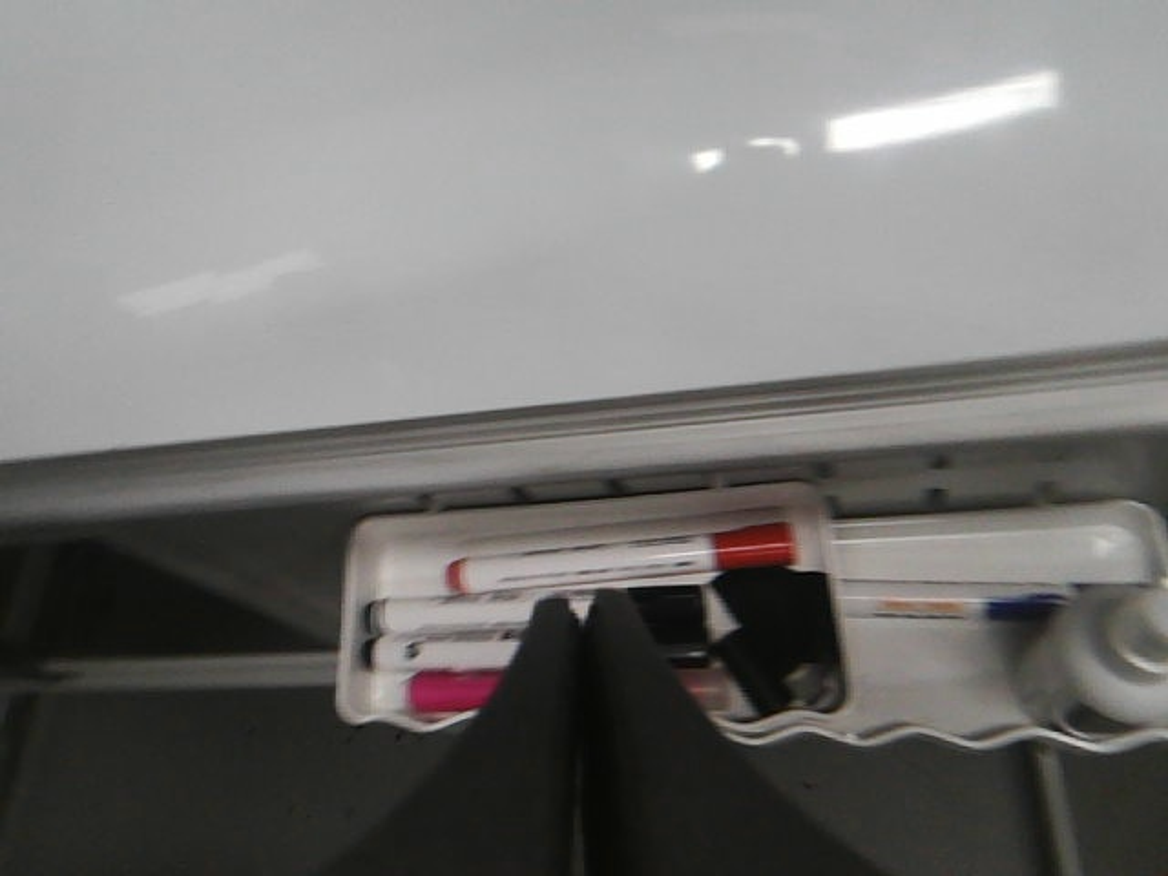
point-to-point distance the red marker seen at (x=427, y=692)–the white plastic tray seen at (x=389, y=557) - 6.2 cm
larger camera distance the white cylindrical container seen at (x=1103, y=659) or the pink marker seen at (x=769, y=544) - the pink marker
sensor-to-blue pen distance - 35.4 cm
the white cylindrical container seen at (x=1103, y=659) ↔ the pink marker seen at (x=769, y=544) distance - 12.1 cm
